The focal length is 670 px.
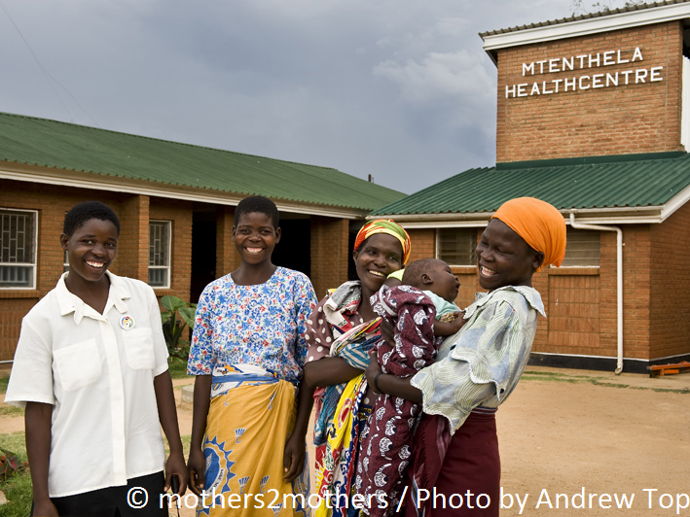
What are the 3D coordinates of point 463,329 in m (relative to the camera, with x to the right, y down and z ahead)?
(0.39, 0.24, 2.19)

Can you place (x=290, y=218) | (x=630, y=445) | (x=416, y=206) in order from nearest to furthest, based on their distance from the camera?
(x=630, y=445)
(x=416, y=206)
(x=290, y=218)

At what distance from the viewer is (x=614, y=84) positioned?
14.6 meters

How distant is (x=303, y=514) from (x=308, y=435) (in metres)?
3.94

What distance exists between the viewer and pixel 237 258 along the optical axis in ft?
53.0

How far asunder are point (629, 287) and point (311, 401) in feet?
34.4

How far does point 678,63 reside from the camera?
45.6ft

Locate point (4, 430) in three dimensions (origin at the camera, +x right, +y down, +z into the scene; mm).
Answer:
(-3766, 1911, 7468)

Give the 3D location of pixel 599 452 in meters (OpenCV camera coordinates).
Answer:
(2.56, 1.96, 6.67)

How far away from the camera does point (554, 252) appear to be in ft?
7.54

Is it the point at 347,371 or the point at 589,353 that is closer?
the point at 347,371

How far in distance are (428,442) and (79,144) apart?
13968mm

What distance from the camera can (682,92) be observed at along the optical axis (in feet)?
46.7

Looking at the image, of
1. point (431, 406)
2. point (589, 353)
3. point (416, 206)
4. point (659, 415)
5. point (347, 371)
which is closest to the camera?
point (431, 406)

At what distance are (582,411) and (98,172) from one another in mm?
9009

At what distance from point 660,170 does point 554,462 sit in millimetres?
8962

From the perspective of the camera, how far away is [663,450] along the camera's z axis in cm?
675

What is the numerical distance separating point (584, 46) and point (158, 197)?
10002 millimetres

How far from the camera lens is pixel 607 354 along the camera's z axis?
39.8 ft

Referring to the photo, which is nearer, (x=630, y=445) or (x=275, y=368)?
(x=275, y=368)

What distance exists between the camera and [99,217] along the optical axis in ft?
8.58

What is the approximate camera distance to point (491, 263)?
7.50ft

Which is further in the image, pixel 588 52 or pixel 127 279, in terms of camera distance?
pixel 588 52
